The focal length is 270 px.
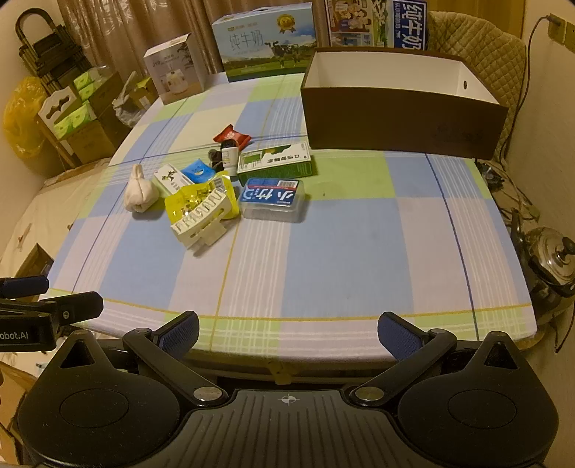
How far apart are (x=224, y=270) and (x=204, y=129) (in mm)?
387

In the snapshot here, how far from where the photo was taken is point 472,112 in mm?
329

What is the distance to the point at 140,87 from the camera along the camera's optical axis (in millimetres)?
1048

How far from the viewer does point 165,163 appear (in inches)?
20.80

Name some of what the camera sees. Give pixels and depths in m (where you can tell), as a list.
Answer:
- green box (275, 163): 0.409 m
- red packet (231, 136): 0.502 m
- white appliance box (175, 69): 0.640 m
- steel kettle (554, 258)
- brown open box (399, 121): 0.384 m
- white rolled cloth (141, 193): 0.394 m

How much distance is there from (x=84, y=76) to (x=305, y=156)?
5.078ft

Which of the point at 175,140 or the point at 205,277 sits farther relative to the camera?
the point at 175,140

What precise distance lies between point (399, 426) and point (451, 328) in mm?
262

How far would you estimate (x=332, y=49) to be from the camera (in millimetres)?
505

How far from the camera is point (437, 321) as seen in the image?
0.256m

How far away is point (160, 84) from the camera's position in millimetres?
665

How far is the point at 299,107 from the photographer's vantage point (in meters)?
0.567

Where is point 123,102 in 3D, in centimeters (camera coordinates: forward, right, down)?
(107.1, -80.2, -65.7)

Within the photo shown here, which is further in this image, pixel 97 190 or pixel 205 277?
pixel 97 190

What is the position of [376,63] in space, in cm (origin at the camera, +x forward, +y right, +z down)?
(51.0, 19.7, -38.3)

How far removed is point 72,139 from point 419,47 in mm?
1550

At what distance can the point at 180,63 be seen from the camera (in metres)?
0.631

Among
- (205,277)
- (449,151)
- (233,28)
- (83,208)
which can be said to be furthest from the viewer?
(233,28)
